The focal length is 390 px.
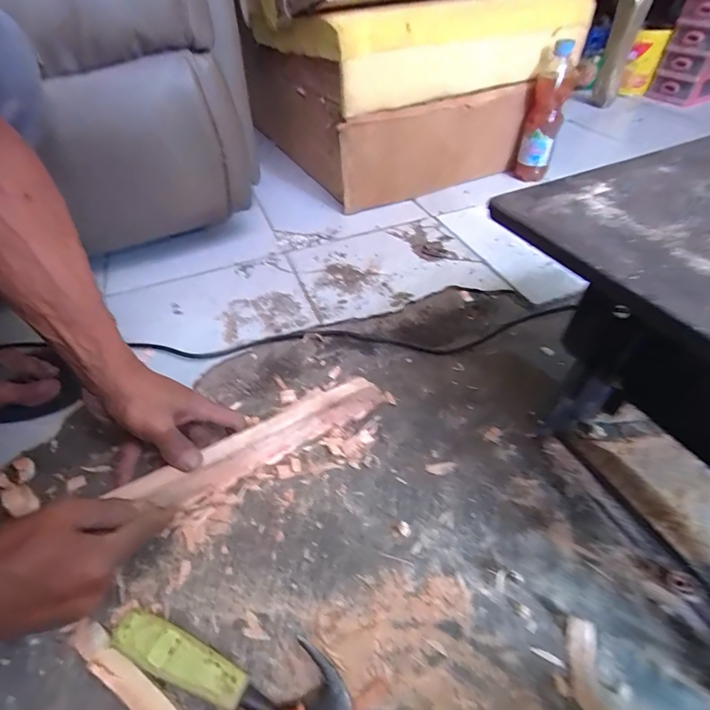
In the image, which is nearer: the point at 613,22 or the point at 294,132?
the point at 294,132

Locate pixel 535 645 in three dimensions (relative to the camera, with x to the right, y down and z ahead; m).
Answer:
(0.142, 0.228, 0.308)

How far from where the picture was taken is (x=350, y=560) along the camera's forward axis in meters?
0.357

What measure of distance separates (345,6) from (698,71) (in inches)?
47.16

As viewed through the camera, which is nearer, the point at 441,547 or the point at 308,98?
the point at 441,547

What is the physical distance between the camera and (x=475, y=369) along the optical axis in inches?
20.19

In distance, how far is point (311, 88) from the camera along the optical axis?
74.0 cm

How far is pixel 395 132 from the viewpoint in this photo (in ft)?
2.295

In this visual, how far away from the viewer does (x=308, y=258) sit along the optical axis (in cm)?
68.3

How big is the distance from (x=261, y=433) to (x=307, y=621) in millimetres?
170

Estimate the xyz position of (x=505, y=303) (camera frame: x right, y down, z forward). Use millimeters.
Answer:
(227, -78, 593)

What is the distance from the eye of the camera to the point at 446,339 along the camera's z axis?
1.813ft

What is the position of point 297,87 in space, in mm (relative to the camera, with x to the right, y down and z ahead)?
(-115, -534, 785)

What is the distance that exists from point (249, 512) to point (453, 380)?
11.20 inches

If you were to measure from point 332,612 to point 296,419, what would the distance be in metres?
0.174

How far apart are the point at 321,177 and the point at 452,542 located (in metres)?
0.769

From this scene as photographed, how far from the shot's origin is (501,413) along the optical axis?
1.513 feet

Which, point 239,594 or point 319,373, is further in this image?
point 319,373

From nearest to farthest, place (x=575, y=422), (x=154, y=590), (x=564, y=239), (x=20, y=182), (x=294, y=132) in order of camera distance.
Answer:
(x=564, y=239) → (x=20, y=182) → (x=154, y=590) → (x=575, y=422) → (x=294, y=132)

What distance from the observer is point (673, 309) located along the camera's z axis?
0.213 m

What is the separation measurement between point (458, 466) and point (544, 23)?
2.725ft

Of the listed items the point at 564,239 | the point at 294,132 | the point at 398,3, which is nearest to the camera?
the point at 564,239

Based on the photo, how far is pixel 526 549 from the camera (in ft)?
1.165
